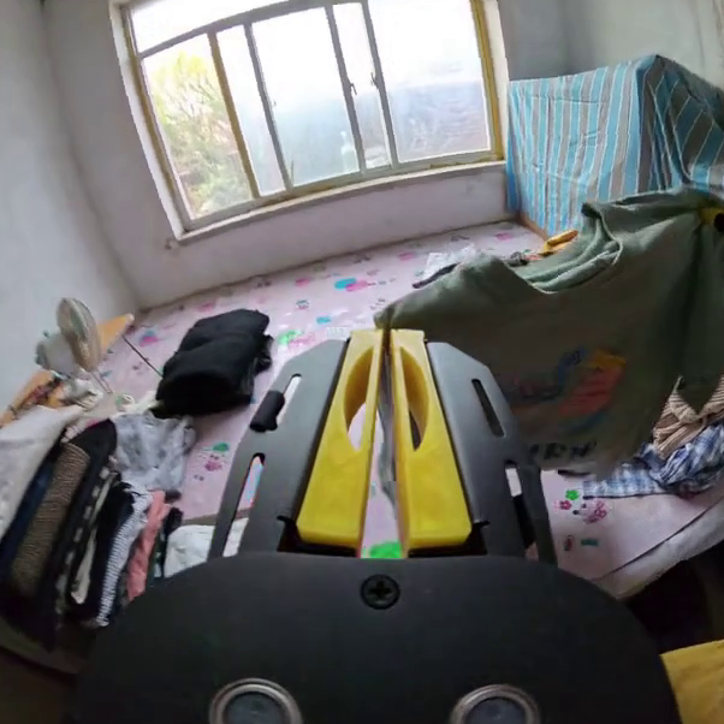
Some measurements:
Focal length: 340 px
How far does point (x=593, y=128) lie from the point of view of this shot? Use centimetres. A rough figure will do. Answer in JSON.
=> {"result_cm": 130}
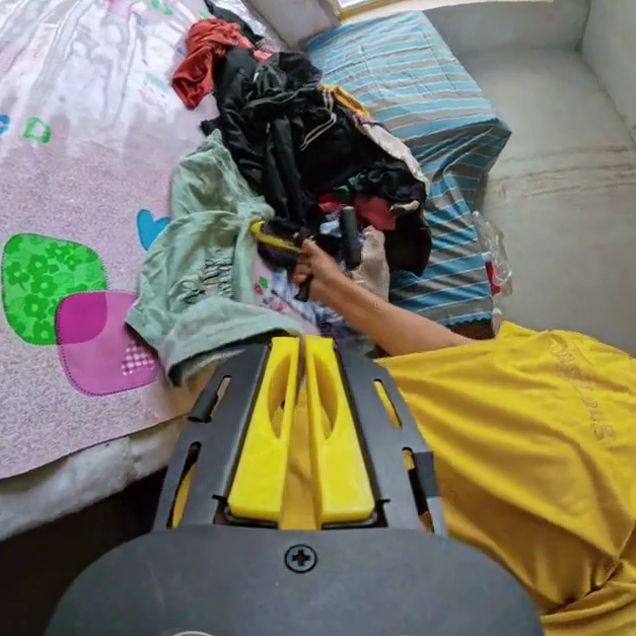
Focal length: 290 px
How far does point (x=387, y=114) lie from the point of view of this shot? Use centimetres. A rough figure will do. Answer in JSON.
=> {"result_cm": 156}
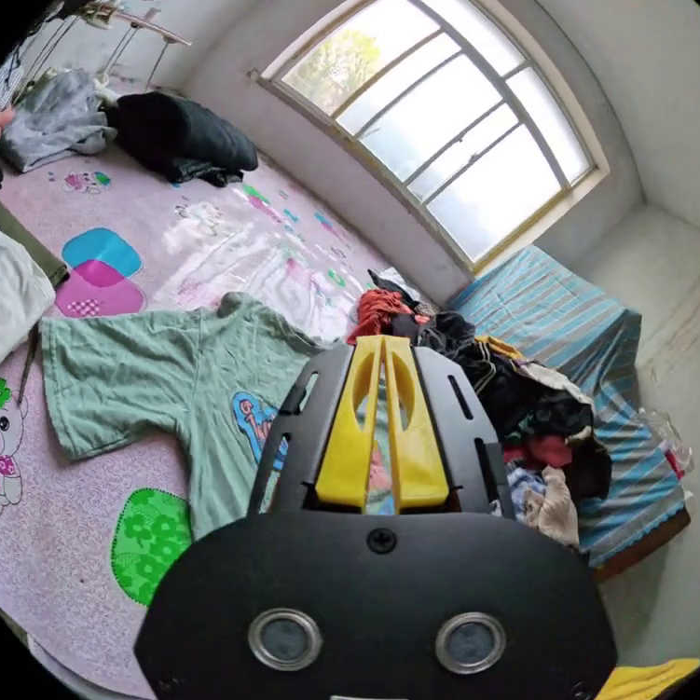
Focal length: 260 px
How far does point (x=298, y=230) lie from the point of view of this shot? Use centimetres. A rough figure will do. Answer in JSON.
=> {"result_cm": 123}
